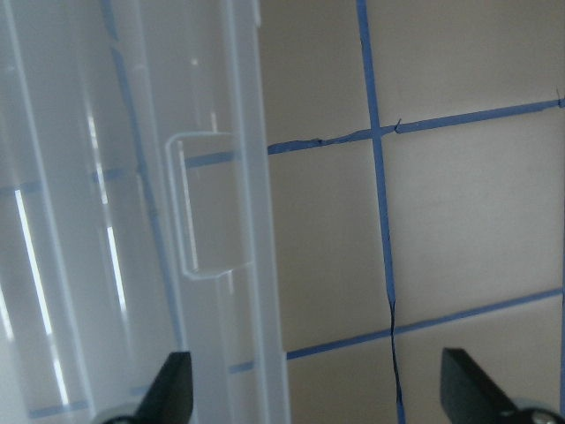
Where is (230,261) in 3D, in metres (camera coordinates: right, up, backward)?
(-0.061, -0.055, -0.437)

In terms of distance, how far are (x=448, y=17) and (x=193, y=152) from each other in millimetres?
300

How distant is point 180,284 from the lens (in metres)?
0.432

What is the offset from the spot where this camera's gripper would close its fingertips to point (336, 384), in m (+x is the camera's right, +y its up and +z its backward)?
(0.048, -0.152, -0.334)

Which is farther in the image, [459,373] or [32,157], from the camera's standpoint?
[32,157]

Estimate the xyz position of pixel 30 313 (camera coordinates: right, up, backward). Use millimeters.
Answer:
(-259, -104, -409)

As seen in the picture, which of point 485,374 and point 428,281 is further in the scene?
point 428,281

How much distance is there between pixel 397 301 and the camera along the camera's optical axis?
19.11 inches

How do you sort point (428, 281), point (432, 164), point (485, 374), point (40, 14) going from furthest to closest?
point (428, 281) → point (432, 164) → point (40, 14) → point (485, 374)

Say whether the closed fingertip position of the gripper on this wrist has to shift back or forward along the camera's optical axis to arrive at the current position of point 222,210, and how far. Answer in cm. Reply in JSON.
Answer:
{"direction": "forward", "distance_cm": 26.5}

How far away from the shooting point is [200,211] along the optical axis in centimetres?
42.0

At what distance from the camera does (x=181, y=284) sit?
0.432m

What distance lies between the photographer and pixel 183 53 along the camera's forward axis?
38.7cm

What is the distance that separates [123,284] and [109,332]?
55 millimetres

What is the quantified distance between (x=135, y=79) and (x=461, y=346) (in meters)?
0.486

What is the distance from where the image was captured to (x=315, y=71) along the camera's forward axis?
16.26 inches

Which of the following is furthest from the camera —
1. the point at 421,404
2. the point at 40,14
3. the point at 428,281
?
the point at 421,404

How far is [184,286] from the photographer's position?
433mm

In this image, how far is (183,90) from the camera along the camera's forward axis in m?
0.394

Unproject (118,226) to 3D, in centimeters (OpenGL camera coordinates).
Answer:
(-16.9, -1.7, -40.8)

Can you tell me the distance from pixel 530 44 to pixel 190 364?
49.1cm

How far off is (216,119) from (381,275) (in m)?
0.254

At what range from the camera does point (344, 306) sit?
0.474 m

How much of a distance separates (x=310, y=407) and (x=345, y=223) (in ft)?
0.756

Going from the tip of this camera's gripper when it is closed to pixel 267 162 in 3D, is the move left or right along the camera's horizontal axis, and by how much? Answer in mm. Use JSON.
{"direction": "left", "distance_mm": 32}

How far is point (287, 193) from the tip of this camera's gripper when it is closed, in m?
0.285

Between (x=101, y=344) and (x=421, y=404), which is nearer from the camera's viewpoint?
(x=101, y=344)
